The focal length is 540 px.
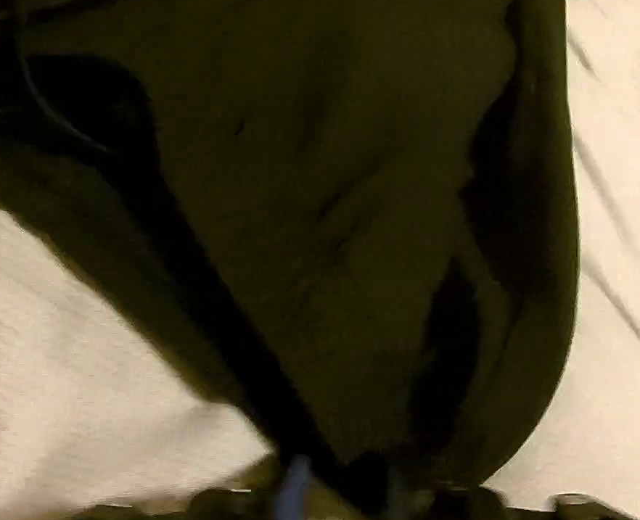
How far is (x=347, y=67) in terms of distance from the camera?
0.189 m

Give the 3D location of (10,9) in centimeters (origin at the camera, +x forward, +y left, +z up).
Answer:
(12.9, 9.0, 7.7)

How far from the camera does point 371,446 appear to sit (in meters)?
0.148

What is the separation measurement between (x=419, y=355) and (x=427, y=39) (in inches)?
5.38

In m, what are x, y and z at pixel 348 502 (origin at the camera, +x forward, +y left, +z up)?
(0.157, -0.008, -0.075)

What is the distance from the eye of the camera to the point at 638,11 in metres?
0.805

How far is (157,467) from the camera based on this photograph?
0.146 metres

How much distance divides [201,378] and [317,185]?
0.229 ft

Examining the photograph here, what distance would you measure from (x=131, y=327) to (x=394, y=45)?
0.145m

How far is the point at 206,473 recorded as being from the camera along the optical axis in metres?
0.151

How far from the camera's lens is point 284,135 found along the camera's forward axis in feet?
0.563

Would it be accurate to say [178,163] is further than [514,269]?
No

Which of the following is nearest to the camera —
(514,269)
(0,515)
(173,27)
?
(0,515)

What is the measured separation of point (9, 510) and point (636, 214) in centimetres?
52.3

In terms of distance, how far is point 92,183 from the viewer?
0.463ft

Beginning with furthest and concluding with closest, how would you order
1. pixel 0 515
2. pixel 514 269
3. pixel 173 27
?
pixel 514 269 > pixel 173 27 > pixel 0 515

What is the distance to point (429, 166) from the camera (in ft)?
0.635

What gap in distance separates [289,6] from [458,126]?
0.082 meters

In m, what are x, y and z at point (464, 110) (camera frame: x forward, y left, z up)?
(0.216, -0.058, 0.064)

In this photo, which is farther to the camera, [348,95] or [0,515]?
[348,95]

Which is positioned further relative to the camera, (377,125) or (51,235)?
(377,125)

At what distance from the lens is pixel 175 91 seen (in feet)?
0.507

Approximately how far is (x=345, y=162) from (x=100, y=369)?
0.332 feet
